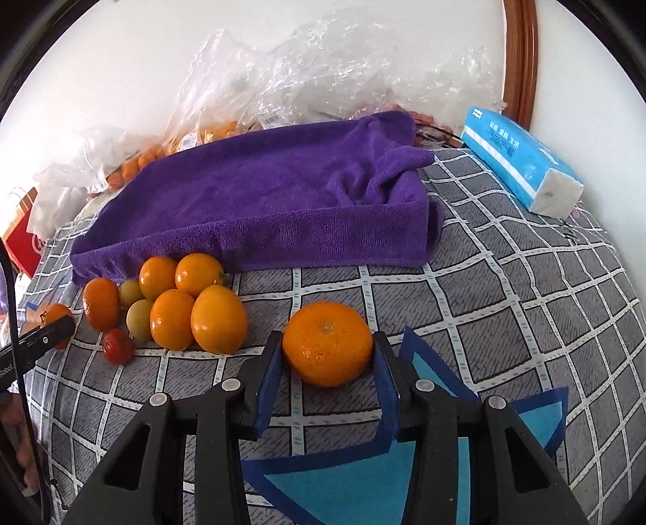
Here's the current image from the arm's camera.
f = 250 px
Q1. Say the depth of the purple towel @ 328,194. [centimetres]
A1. Its depth is about 20.7 centimetres.

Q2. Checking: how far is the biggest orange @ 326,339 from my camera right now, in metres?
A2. 0.101 metres, roughly.

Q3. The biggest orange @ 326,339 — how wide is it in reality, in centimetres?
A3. Approximately 3.8 centimetres.

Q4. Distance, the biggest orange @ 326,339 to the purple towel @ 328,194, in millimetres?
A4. About 143 millimetres, straight-line.

